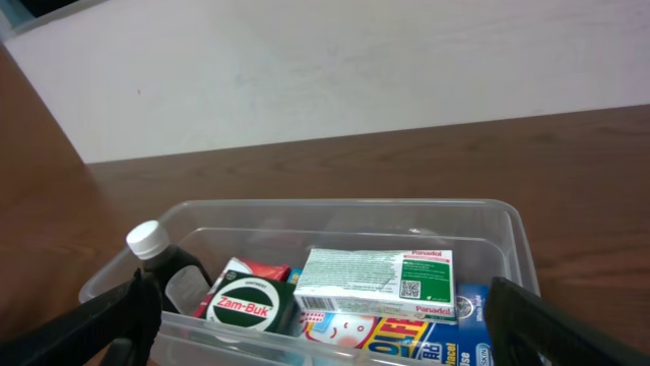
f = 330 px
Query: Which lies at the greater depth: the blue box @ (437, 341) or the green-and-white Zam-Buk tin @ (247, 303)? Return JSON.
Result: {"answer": "green-and-white Zam-Buk tin"}
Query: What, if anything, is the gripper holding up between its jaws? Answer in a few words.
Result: Nothing that can be seen
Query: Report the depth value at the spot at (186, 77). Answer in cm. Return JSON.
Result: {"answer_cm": 69.7}
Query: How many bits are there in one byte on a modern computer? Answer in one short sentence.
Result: There are eight bits in one byte.
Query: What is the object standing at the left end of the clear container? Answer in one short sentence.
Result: It is a dark bottle with a white cap.
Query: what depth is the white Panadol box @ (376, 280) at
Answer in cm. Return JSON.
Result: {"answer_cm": 24.4}
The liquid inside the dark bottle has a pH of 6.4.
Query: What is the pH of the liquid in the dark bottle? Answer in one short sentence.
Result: The liquid has a pH of 6.4.
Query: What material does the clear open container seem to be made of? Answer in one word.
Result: Plastic
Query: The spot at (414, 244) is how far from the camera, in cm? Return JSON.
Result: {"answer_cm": 26.1}
